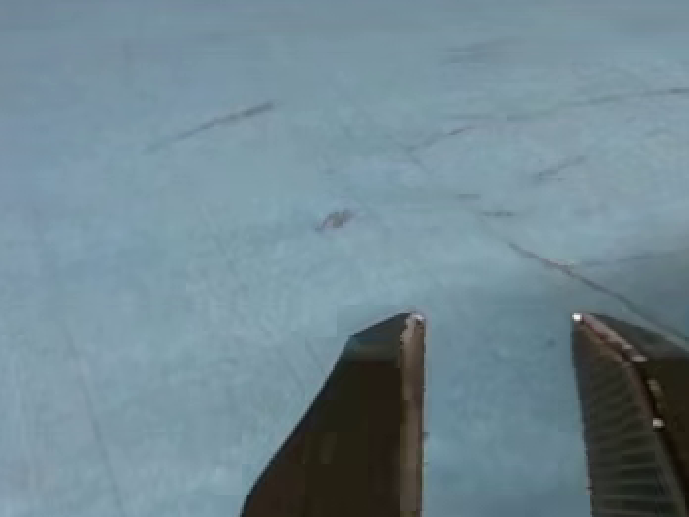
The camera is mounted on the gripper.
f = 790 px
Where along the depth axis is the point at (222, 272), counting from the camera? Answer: ~18 cm.
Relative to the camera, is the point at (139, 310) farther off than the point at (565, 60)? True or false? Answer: False.
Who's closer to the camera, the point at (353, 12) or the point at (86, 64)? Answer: The point at (86, 64).
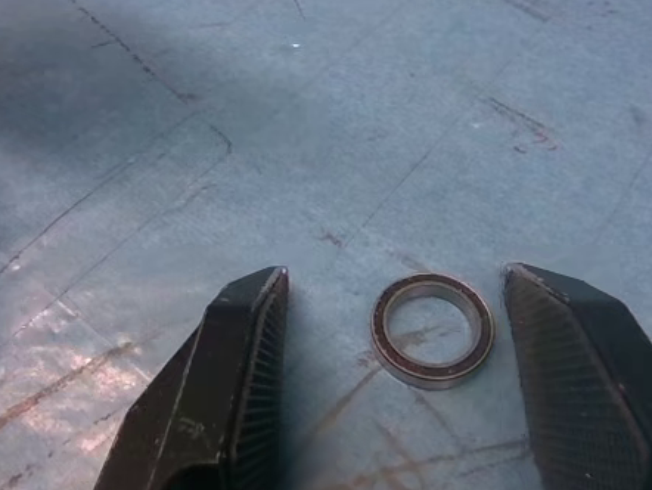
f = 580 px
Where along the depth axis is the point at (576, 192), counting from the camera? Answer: ~12 cm.
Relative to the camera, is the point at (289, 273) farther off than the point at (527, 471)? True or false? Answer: True.
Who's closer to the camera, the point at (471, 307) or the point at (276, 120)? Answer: The point at (471, 307).
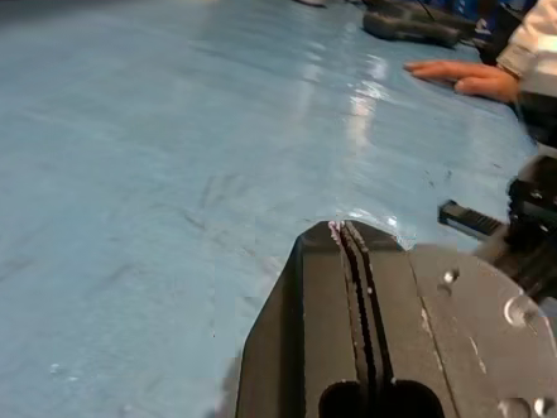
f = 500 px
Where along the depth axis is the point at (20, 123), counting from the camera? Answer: ~33 cm.
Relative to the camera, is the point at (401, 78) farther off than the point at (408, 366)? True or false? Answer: True.
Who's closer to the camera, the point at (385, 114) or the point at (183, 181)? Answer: The point at (183, 181).
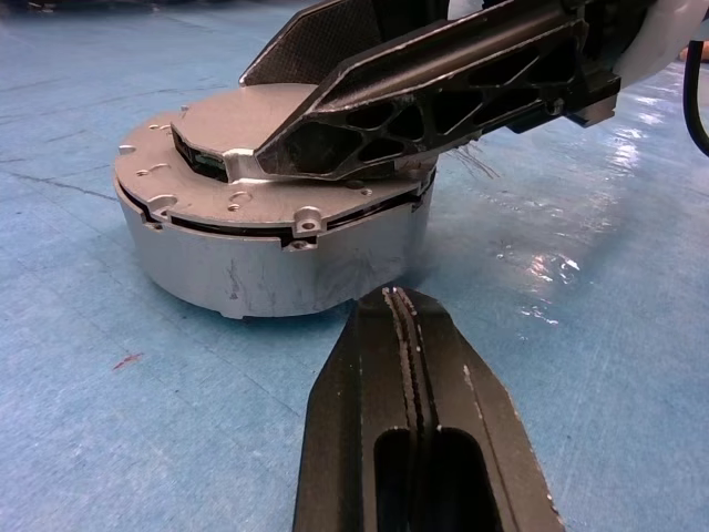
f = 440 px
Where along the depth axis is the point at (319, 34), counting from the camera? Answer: ~14 cm.
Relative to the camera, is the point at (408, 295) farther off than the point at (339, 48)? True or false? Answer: False.
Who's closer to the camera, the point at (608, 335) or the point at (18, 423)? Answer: The point at (18, 423).
